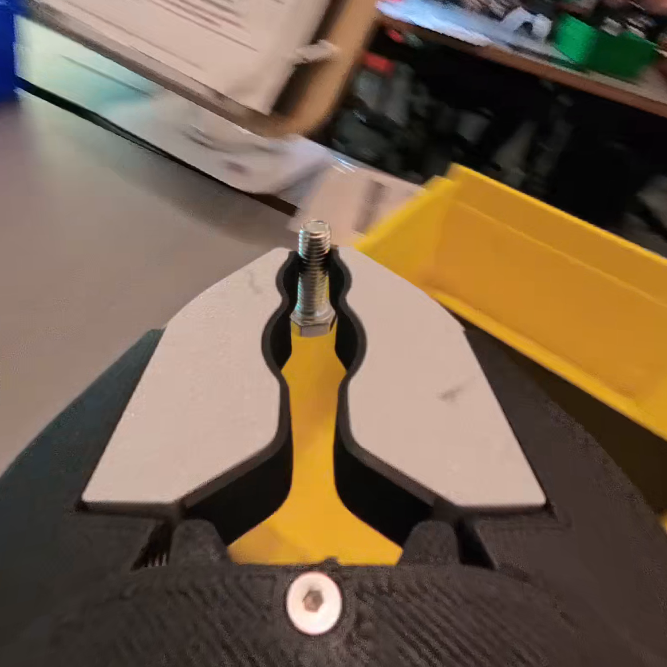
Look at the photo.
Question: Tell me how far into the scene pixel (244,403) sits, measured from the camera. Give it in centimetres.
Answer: 8.0 centimetres

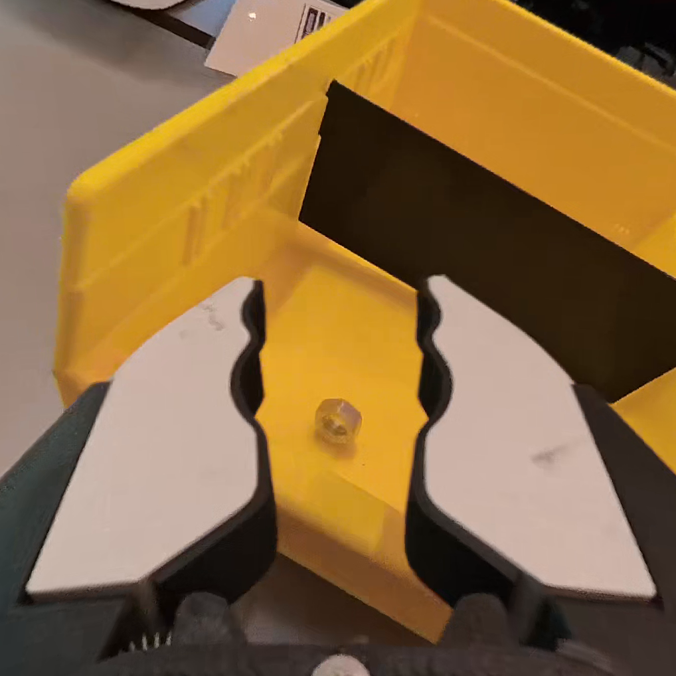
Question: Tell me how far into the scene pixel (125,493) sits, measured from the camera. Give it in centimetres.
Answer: 7.4 centimetres

